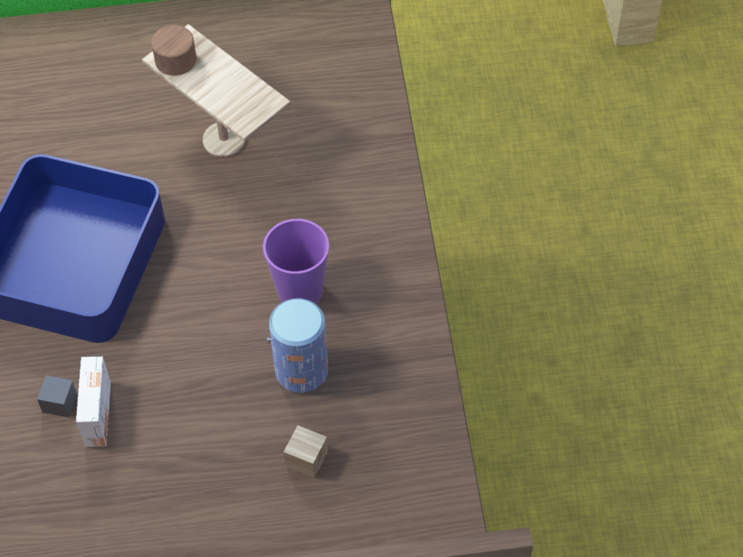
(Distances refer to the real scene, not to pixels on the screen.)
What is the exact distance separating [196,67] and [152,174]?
16.5 cm

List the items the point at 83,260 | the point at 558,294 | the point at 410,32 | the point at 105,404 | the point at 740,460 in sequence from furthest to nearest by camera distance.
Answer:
the point at 410,32 → the point at 558,294 → the point at 740,460 → the point at 83,260 → the point at 105,404

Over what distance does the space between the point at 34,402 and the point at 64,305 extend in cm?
14.0

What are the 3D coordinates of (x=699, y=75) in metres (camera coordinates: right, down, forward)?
(0.661, -0.409, 3.278)

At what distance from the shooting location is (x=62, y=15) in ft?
7.677

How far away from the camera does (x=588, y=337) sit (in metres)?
2.950

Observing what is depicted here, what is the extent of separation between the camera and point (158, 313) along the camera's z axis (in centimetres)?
206.5

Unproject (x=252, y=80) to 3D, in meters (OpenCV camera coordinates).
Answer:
(-0.154, -0.256, 2.102)

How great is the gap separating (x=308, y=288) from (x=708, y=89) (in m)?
1.506

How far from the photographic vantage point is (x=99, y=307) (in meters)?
2.068

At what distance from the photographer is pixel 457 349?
2.939 m

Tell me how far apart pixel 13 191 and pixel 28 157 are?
0.052 m

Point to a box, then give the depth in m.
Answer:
[93,402], 1.922 m

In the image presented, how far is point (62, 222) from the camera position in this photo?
2.140m

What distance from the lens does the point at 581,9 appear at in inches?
132.99

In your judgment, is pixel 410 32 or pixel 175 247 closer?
pixel 175 247

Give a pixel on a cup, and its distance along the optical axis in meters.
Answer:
(297, 254), 2.064 meters

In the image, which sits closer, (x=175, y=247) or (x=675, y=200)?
(x=175, y=247)

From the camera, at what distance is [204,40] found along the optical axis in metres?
2.140
